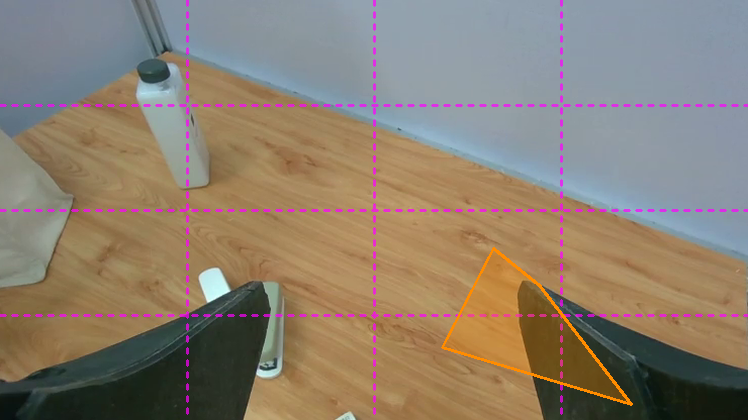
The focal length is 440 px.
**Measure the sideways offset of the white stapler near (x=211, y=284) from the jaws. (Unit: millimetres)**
left 208mm

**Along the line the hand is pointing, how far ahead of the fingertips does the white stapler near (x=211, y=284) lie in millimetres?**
199mm

